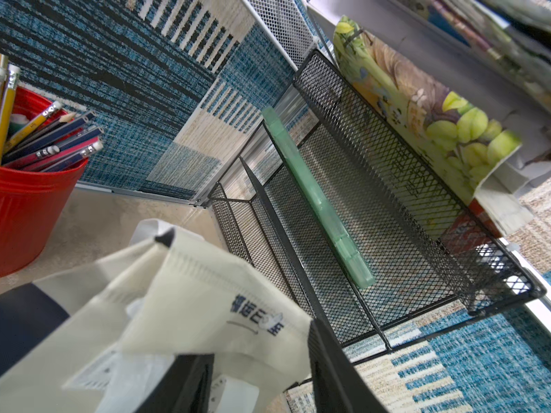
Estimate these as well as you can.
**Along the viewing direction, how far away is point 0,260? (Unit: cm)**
21.2 cm.

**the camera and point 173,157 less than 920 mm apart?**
Yes.

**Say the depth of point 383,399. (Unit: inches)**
14.3 in.

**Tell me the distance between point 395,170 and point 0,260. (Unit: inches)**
16.4 in.

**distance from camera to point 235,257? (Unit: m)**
0.080 m.

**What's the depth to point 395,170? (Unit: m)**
0.270 m.

